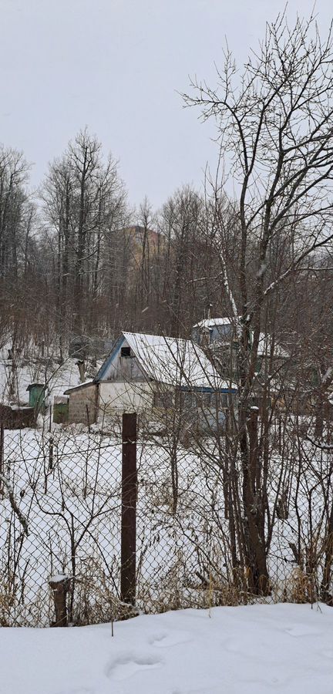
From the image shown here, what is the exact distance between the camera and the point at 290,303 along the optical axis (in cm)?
355

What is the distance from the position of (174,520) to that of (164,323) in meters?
1.94

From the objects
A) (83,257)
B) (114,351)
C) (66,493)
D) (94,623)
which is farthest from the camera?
(83,257)

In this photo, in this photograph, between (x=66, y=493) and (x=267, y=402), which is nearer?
(x=267, y=402)

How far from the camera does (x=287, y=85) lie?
15.5 ft

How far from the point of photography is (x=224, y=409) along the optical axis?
144 inches

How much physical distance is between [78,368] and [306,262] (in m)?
20.7

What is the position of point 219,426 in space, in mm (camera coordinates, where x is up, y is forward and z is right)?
(-593, 3521, 396)

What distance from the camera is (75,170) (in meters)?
31.6

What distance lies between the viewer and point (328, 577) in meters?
3.47

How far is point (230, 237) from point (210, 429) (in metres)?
1.51

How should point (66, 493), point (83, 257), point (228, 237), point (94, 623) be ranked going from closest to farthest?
point (94, 623)
point (228, 237)
point (66, 493)
point (83, 257)

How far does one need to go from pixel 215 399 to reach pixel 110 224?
29.0 metres

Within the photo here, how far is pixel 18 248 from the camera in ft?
111

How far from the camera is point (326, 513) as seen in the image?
3.57 metres

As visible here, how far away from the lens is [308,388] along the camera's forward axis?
3.65 metres

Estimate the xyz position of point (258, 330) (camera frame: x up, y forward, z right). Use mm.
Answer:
(128, 3613, 709)

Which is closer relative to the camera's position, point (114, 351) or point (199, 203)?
point (199, 203)

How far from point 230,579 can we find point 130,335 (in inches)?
578

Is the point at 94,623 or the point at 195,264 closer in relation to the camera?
the point at 94,623

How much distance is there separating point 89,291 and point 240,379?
1108 inches

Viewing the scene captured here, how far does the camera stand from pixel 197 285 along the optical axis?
3.86 m

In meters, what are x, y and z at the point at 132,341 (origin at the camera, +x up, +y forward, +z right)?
(0.22, 17.47, -1.25)
